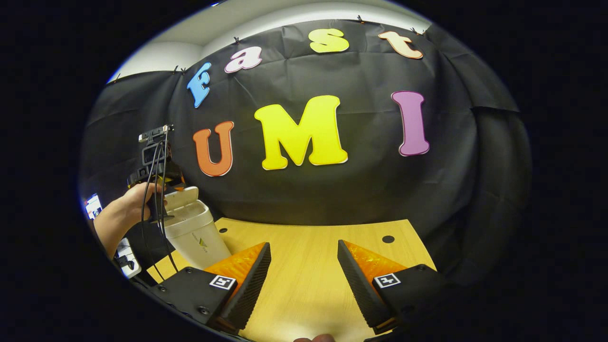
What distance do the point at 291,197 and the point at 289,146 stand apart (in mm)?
259

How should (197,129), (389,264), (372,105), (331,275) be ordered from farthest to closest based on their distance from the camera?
(197,129) > (372,105) > (331,275) > (389,264)

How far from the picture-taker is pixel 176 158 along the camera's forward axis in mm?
673

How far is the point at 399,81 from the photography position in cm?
43.9

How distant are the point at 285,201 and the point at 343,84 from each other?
2.085 feet

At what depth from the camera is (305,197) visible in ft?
2.173

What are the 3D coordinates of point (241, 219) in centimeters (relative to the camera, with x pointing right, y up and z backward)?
(-37.5, -29.5, -81.2)

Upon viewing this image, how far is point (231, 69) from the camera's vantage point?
0.564m

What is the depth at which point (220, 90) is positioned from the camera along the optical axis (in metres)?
0.602

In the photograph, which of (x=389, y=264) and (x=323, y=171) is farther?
(x=323, y=171)

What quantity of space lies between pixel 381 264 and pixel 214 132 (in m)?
0.845

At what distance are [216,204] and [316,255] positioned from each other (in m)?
0.651

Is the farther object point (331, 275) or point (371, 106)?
point (371, 106)

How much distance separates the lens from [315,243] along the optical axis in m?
0.599

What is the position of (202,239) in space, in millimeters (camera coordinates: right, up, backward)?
(-345, -244, -383)

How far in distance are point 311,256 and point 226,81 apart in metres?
1.037

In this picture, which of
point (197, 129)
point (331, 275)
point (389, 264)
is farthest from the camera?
point (197, 129)

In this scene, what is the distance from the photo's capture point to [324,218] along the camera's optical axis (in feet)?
2.290

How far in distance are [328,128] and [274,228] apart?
60.3cm

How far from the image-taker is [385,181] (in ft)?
1.864

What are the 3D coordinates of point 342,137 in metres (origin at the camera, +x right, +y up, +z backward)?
(0.143, 0.160, -0.546)

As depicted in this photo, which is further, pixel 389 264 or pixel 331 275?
pixel 331 275

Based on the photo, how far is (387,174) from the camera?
555mm
